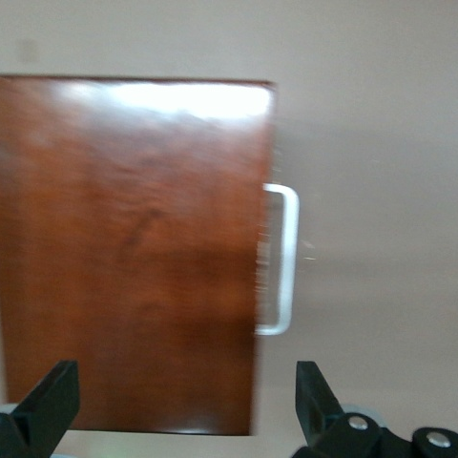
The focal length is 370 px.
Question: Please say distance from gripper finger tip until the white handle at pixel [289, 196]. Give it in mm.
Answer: 406

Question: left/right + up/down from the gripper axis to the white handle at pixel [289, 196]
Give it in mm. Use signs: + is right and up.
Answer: 123, 83

